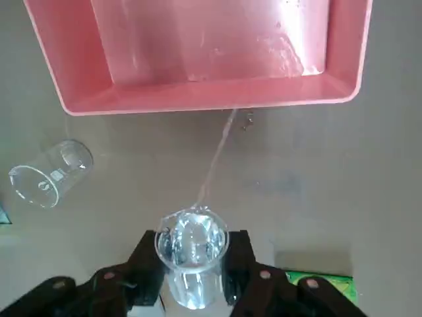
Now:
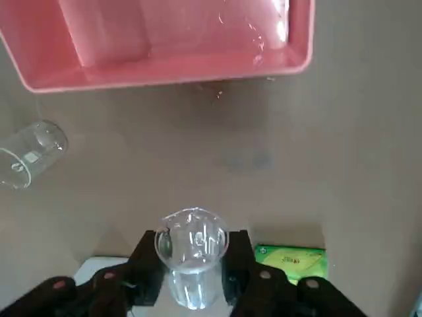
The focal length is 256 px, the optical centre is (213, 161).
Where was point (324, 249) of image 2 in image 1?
[351, 277]
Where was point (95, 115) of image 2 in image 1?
[124, 136]
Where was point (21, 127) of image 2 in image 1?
[48, 145]
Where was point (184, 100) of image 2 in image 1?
[215, 124]
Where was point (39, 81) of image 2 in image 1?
[76, 104]
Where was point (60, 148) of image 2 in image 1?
[83, 167]
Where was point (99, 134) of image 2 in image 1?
[125, 155]
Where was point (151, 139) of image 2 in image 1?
[178, 161]
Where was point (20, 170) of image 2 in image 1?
[46, 189]
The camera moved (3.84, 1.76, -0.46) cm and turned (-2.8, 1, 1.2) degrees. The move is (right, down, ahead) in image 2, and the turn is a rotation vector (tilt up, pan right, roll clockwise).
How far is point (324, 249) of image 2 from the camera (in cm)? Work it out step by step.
Match in image 1: (351, 277)
Lens distortion: small
Without the rotation = (351, 277) rotated by (2.8, -1, -1.2) degrees = (345, 259)
Parallax in x = 345 - 324 = 21 px
Pixels from centre = 345 - 213 = 132 px
Depth = (focal length * move right - pixels from centre * move ahead) / parallax = (256 * 3.84 - 132 * (-0.46)) / 21 = (983.04 - (-60.72)) / 21 = 1043.76 / 21 = 49.7 cm
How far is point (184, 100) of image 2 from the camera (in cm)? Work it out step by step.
Match in image 1: (215, 124)
Lens distortion: small
Without the rotation = (215, 124) rotated by (2.8, -1, -1.2) degrees = (210, 111)
Parallax in x = 210 - 184 = 26 px
Pixels from centre = 210 - 213 = -3 px
Depth = (focal length * move right - pixels from centre * move ahead) / parallax = (256 * 3.84 - (-3) * (-0.46)) / 26 = (983.04 - 1.38) / 26 = 981.66 / 26 = 37.8 cm
